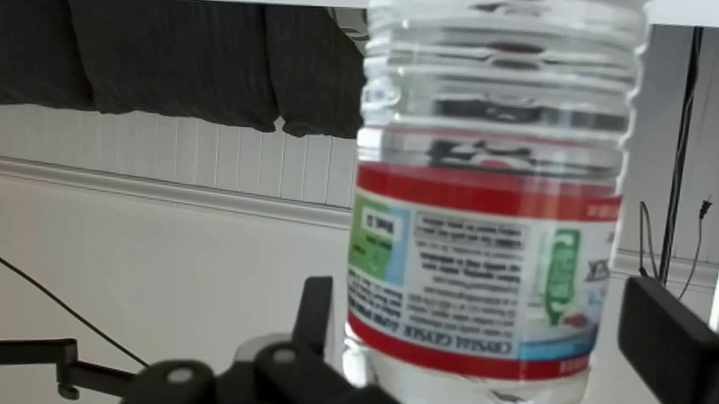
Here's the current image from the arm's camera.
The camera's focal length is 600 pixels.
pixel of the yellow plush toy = Not visible.
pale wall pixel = [194, 256]
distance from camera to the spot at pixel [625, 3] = 0.4 feet.
